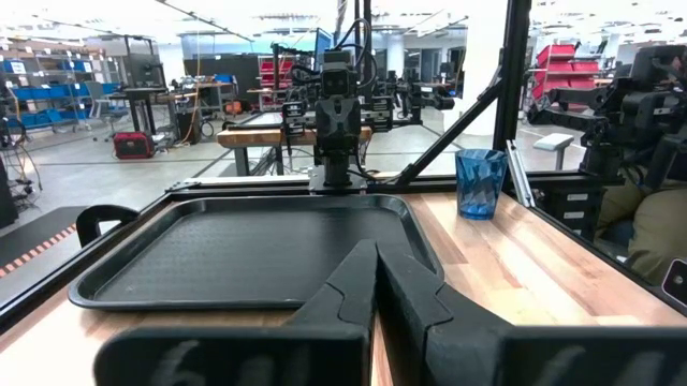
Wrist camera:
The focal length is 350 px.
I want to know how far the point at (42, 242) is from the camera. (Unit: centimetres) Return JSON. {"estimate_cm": 246.0}
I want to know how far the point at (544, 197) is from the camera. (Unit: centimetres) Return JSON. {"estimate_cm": 78.7}
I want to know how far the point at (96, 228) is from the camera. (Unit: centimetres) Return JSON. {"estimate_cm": 58.9}
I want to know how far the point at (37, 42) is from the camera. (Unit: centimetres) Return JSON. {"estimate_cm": 472.8}
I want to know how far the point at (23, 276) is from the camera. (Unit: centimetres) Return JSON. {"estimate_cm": 205.4}
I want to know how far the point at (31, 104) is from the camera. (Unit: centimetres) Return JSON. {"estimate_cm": 494.0}
